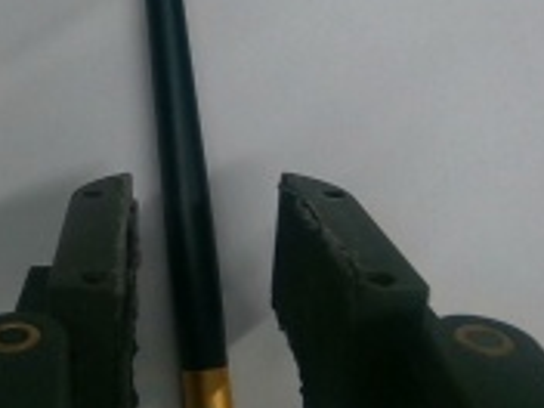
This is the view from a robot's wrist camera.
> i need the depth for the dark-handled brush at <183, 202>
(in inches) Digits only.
5
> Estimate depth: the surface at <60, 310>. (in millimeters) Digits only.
69
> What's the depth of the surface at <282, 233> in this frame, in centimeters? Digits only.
10
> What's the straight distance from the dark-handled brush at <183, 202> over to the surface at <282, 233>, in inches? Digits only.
1
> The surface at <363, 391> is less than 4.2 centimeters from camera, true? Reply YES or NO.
NO
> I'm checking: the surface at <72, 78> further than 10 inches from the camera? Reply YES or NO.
NO
